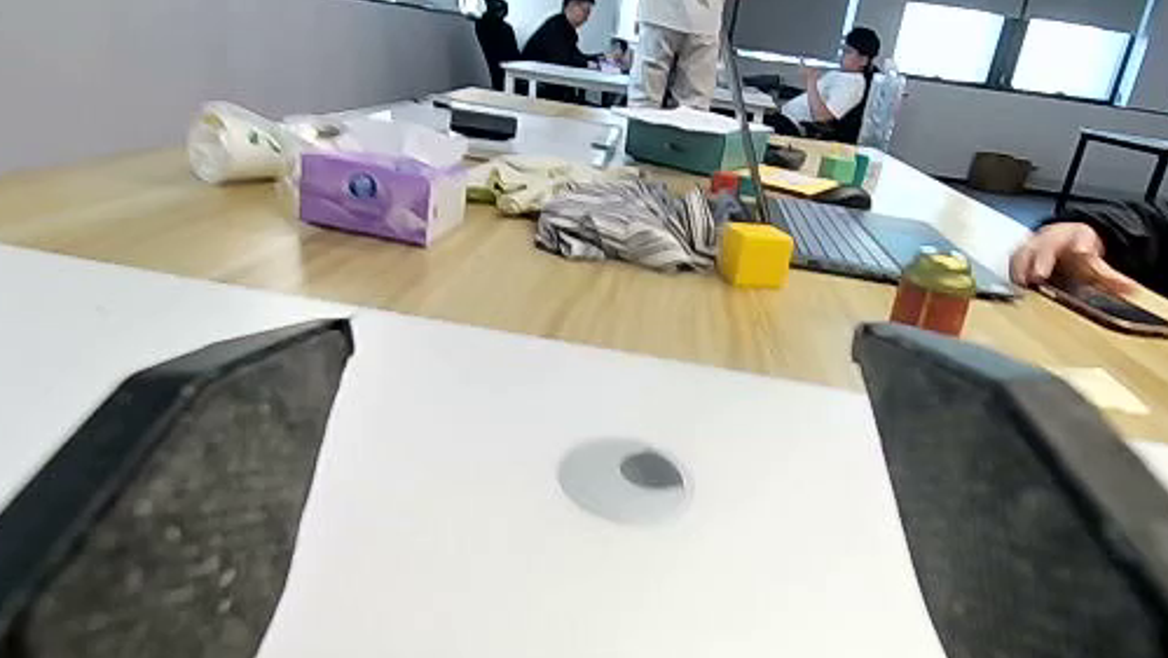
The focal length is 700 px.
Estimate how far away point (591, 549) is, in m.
0.261
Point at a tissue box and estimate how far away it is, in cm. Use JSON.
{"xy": [385, 195], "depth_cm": 59.8}
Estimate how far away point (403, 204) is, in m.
0.597
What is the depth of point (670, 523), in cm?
28.1
